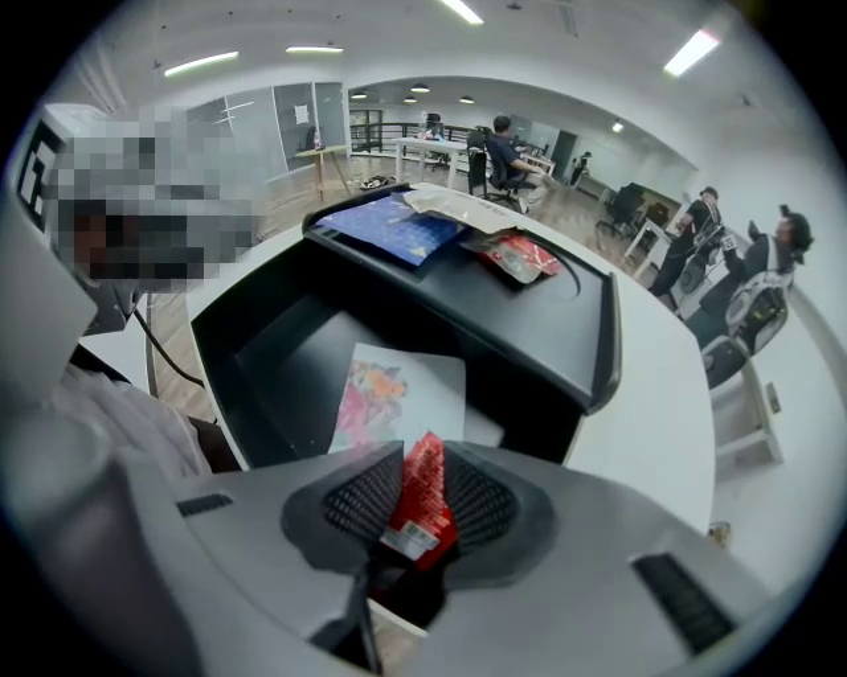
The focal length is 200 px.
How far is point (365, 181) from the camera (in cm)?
232.3
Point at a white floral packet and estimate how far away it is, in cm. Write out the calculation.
Location: (396, 393)
Edges: (341, 396), (463, 417)
Span in the image = √((463 - 341)² + (417 - 396)²) = 124 px
Actual span ≈ 8.4 cm
Distance = focal length · actual span / span in the image = 200 · 8.4 / 124 = 13.5 cm
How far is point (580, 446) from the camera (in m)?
0.128
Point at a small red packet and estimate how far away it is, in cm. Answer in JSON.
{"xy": [421, 503], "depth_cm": 9.7}
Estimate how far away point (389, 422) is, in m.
0.121
